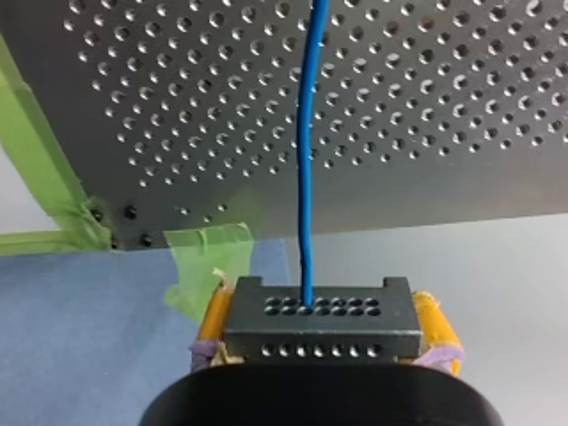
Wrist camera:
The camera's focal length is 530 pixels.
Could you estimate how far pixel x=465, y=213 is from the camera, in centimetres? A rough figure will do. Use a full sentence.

Pixel x=465, y=213 appears at a camera distance of 39 cm.

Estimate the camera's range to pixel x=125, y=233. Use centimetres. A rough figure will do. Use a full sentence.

From the lens, pixel x=125, y=233 is about 44 cm away.

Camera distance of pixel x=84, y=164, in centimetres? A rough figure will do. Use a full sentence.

In this image, the depth of pixel x=84, y=164 is roughly 40 cm.

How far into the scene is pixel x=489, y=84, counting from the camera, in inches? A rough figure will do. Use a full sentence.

Pixel x=489, y=84 has a depth from the camera of 13 in.

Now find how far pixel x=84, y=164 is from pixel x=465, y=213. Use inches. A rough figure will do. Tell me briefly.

Straight-line distance, pixel x=465, y=213 to pixel x=84, y=164: 11 in.

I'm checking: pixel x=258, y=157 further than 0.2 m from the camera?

yes

